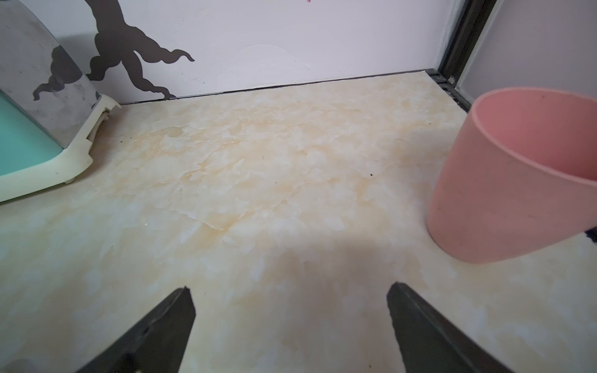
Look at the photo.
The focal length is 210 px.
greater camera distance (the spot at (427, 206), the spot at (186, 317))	The spot at (427, 206)
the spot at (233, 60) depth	16.0 in
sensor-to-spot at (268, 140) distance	11.5 in
